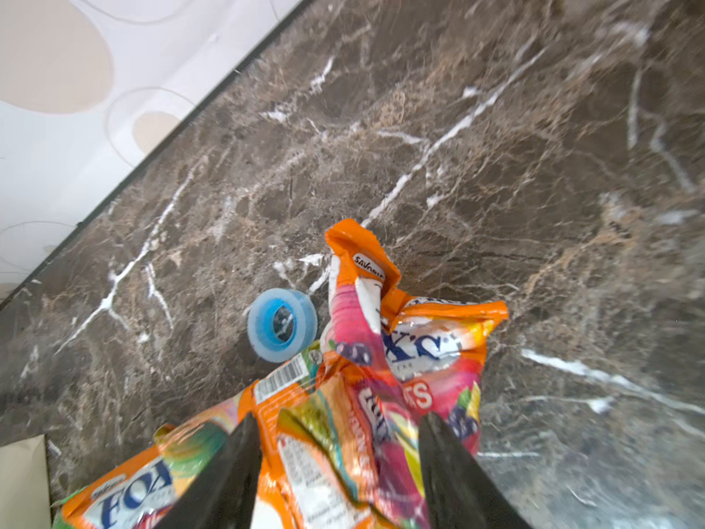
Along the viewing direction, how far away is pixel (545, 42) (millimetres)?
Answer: It's 187 millimetres away.
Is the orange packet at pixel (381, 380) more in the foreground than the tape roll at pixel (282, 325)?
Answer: yes
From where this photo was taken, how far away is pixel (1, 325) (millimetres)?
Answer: Close to 367 millimetres.
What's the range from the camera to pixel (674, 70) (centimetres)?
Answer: I'd say 16.5 centimetres.
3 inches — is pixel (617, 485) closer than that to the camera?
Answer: no
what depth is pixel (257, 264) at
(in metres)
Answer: Maybe 0.243 metres.
